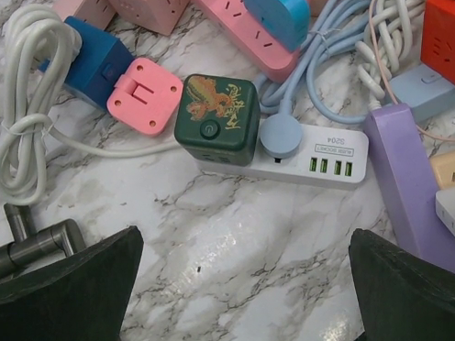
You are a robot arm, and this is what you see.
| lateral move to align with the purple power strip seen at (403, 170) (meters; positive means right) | +0.12 |
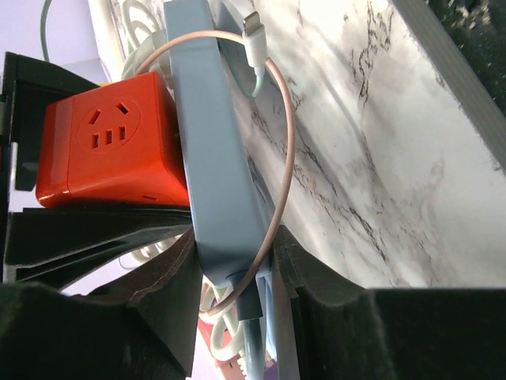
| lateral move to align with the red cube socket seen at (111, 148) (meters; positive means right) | -0.06 |
